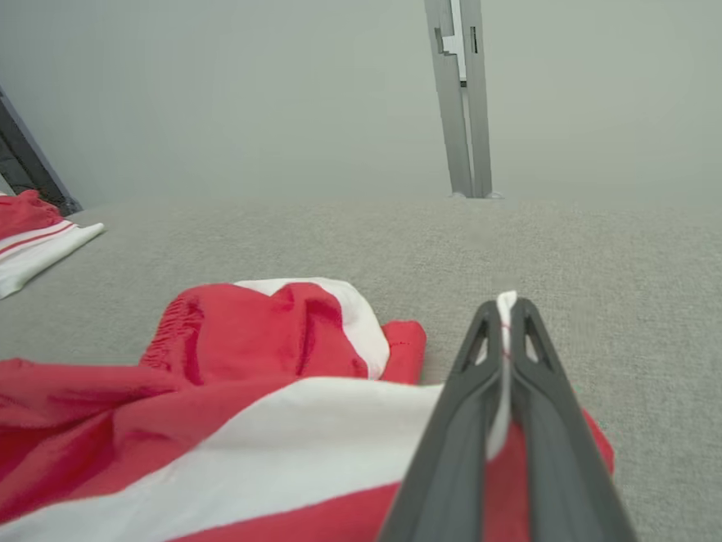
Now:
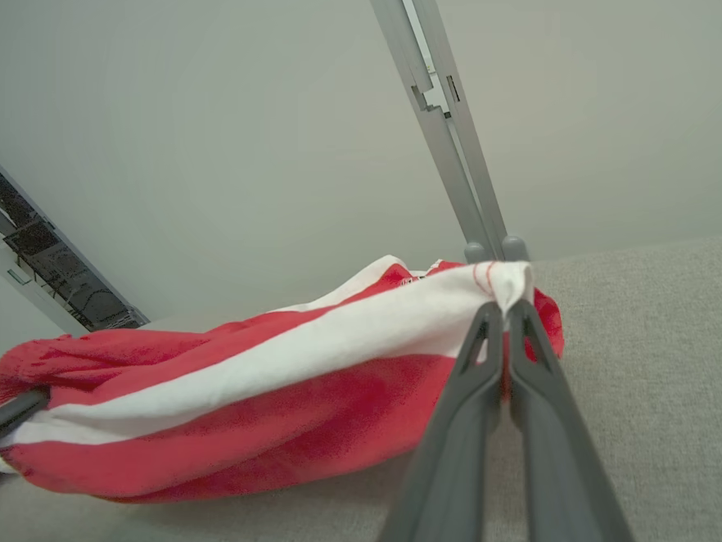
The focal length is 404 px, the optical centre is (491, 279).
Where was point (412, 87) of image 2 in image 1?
[435, 29]
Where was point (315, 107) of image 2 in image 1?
[333, 26]
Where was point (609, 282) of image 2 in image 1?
[600, 215]
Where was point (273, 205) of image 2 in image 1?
[263, 116]
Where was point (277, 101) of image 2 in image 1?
[295, 11]
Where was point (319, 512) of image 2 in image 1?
hidden
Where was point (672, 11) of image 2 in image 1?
[677, 19]
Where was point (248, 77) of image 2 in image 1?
out of view
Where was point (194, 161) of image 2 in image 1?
[187, 53]
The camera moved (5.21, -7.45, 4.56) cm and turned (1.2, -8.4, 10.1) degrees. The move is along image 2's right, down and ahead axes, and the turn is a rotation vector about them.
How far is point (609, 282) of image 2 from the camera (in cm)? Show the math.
Match in image 1: (600, 215)
Lens distortion: small
With the camera's turn undone = (600, 215) rotated by (-1.2, 8.4, -10.1) degrees = (653, 196)
Disparity in y = 196 - 282 = -86 px
Pixels from centre = 196 - 279 = -83 px
Depth = (focal length * move down - pixels from centre * move ahead) / disparity = (404 * (-7.45) - (-83) * 4.56) / (-86) = (-3009.8 - (-378.48)) / (-86) = -2631.32 / (-86) = 30.6 cm
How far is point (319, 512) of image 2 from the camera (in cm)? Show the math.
Match in image 1: hidden, so can't triangulate
Depth by eye ~ 21.4 cm
